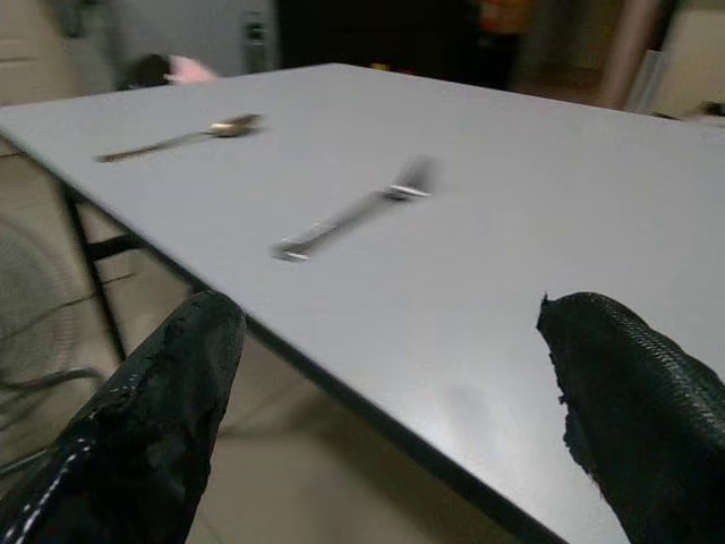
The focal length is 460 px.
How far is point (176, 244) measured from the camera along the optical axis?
32.9cm

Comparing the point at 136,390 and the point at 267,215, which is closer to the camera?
the point at 136,390

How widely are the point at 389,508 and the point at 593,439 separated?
0.851 metres

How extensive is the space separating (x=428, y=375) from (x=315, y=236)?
14.9 cm

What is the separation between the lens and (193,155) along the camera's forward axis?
1.581 feet

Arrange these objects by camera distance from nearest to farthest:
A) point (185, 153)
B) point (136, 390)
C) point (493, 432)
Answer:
point (136, 390) < point (493, 432) < point (185, 153)

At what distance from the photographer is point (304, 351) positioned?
236 millimetres

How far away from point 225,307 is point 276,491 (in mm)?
887

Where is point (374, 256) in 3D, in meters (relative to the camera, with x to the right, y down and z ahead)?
(0.010, -0.007, 0.307)

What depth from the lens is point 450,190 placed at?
39.2 centimetres

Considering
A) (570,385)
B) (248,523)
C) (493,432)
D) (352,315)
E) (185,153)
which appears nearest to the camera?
(570,385)

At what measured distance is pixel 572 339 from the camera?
0.089 m

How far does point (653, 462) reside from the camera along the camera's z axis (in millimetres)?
68

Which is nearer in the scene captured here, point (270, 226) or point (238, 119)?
point (270, 226)

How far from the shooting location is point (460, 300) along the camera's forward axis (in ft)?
0.875

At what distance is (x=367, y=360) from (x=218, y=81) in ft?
2.605

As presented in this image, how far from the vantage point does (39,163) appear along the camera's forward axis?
0.482 metres

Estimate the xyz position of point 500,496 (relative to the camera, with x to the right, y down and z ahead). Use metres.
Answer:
(0.052, 0.084, 0.169)

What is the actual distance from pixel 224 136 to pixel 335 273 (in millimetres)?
324

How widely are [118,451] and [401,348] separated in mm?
183

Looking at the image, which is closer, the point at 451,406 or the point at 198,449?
the point at 198,449

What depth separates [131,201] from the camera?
0.394 m

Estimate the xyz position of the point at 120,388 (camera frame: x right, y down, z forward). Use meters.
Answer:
(-0.034, 0.017, 0.065)
